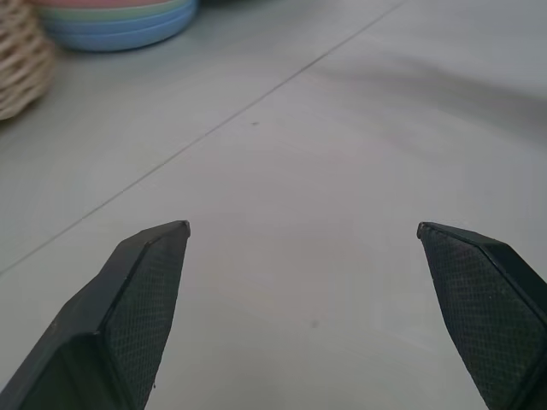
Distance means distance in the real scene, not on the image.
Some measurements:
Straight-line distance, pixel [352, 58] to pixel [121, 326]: 370 mm.
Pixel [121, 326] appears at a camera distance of 61 mm.
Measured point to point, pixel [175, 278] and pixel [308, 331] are 81 mm apart.
